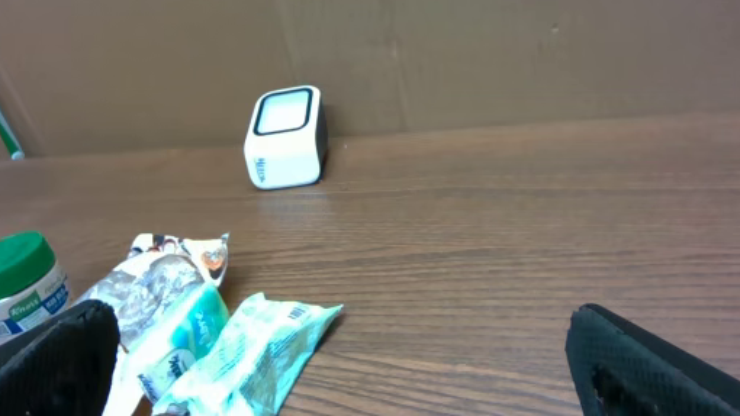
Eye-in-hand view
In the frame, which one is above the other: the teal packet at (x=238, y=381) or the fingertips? the fingertips
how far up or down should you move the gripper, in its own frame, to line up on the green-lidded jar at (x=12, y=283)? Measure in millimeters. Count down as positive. 174
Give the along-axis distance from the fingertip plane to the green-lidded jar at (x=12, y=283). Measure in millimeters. 217
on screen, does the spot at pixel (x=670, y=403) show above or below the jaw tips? below
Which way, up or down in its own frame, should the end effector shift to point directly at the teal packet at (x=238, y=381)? down
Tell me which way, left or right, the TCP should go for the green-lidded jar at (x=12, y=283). left
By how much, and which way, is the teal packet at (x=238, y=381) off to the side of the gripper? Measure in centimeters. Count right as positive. -6.4
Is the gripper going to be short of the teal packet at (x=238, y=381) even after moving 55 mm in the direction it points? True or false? true
